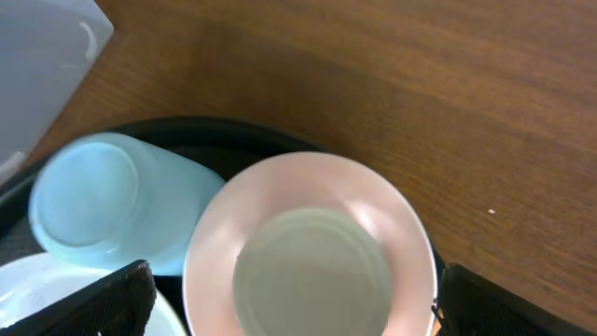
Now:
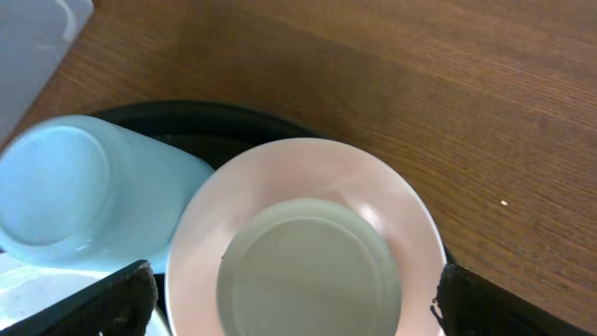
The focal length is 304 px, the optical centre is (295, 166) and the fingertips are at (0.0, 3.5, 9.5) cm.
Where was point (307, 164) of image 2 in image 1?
[310, 176]
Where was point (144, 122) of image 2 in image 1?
[159, 136]
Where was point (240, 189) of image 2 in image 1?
[249, 199]
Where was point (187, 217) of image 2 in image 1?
[202, 223]
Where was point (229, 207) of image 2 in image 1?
[239, 215]
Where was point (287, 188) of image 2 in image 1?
[293, 197]
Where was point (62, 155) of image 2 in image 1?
[96, 168]
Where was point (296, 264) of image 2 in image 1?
[301, 263]
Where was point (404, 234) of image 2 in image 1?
[397, 239]
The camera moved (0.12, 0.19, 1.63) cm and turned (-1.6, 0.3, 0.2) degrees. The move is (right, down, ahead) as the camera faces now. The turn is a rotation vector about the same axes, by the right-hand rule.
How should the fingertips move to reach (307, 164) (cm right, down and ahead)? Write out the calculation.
Match in image 1: (310, 176)
Lens distortion: small
Without the rotation = (310, 176) rotated by (1.6, -0.3, -0.2) degrees = (308, 167)
Disparity in y = 167 - 164 = 3 px, too small to triangulate
Estimated depth: about 13.8 cm
Right of the camera = (x - centre x) * depth / focal length = (307 - 295) * 13.8 / 304 = 0.5 cm
Down from the camera = (y - centre y) * depth / focal length = (164 - 166) * 13.8 / 304 = -0.1 cm
Offset = (right, down, depth) - fingertips = (0.5, -0.1, 13.8) - (0.0, 3.5, 9.5) = (0.5, -3.6, 4.3) cm
If I closed now, would that point be between the fingertips? no
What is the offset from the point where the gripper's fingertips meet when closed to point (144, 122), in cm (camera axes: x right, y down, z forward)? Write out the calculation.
Match in image 1: (159, 136)
Lens distortion: small
Without the rotation = (159, 136) rotated by (1.6, -0.3, -0.2) degrees = (157, 128)
Disparity in x = 157 - 144 = 13 px
Pixels from centre = 157 - 295 = -138 px
Depth = (focal length * move right - pixels from centre * move ahead) / disparity = (304 * 0.12 - (-138) * 1.63) / 13 = (36.48 - (-224.94)) / 13 = 261.42 / 13 = 20.1 cm
Right of the camera: about -10.1 cm
Down from the camera: about -3.0 cm
Offset = (right, down, depth) - fingertips = (-10.1, -3.0, 20.1) - (0.0, 3.5, 9.5) = (-10.1, -6.5, 10.6) cm
If I closed now, would that point be between the fingertips? no
